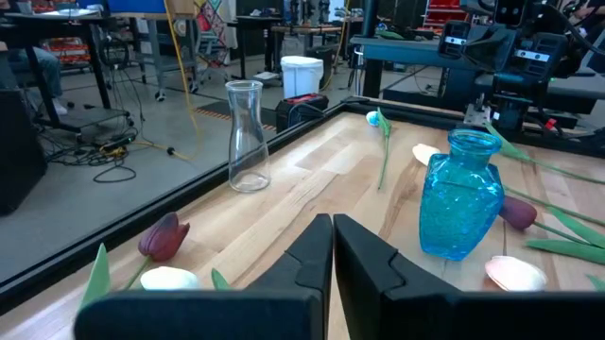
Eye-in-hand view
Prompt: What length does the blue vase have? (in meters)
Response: ~0.132m

